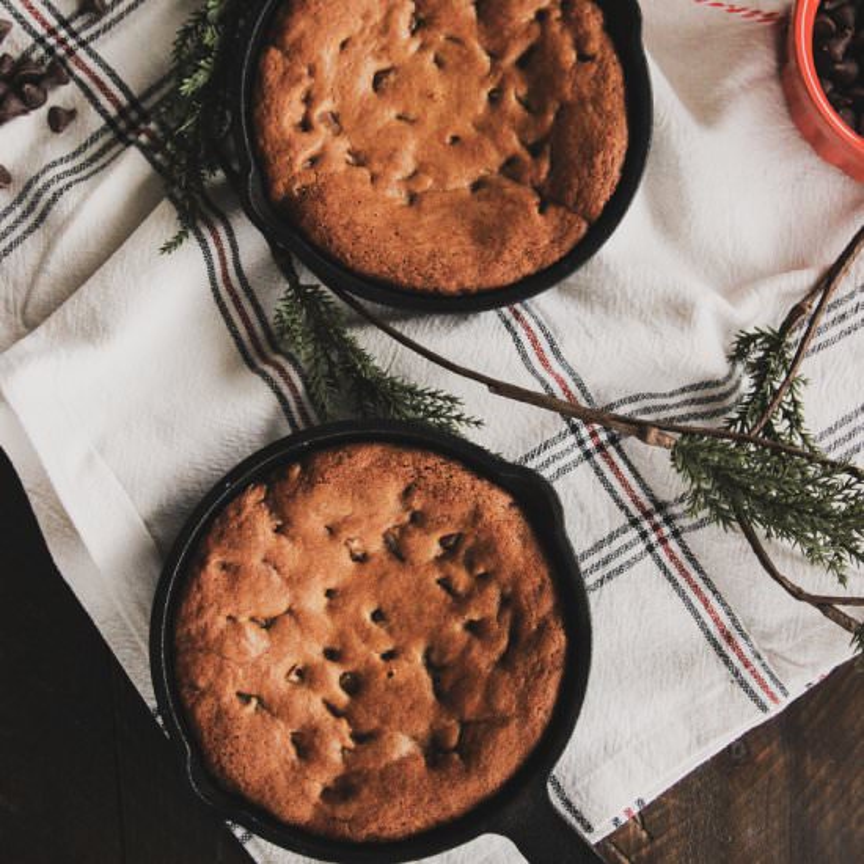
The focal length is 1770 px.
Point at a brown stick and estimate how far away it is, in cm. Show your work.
Position in the image: (512, 388)
Endpoints: (330, 288), (669, 448)
Size in the image = sqrt((669 - 330)^2 + (448 - 288)^2) = 375 px
Actual size: about 14.0 cm
Distance = focal length * actual size / size in the image = 1770 * 14.0 / 375 = 66.1 cm
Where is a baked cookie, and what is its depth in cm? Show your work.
Position in the image: (369, 643)
Endpoints: (266, 809), (473, 473)
Size in the image = sqrt((473 - 266)^2 + (809 - 473)^2) = 395 px
Actual size: about 14.5 cm
Distance = focal length * actual size / size in the image = 1770 * 14.5 / 395 = 65.0 cm
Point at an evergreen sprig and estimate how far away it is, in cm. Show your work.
Position in the image: (352, 365)
Endpoints: (277, 307), (457, 431)
Size in the image = sqrt((457 - 277)^2 + (431 - 307)^2) = 219 px
Actual size: about 8.3 cm
Distance = focal length * actual size / size in the image = 1770 * 8.3 / 219 = 67.1 cm
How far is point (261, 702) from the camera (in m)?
0.65
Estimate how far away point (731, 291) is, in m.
0.71
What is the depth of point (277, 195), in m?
0.66
